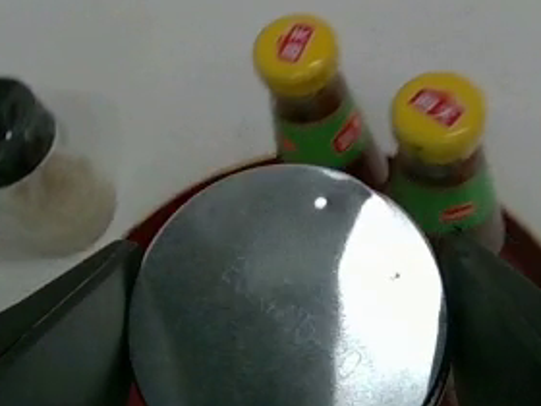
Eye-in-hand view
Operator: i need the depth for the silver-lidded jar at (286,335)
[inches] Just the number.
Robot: 5.2
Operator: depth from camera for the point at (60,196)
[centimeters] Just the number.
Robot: 45.4
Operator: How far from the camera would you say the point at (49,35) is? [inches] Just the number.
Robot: 23.6
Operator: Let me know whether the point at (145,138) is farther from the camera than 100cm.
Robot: nope
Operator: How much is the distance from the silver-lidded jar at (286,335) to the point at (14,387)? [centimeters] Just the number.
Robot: 5.2
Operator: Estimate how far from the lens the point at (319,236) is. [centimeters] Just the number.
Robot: 13.7
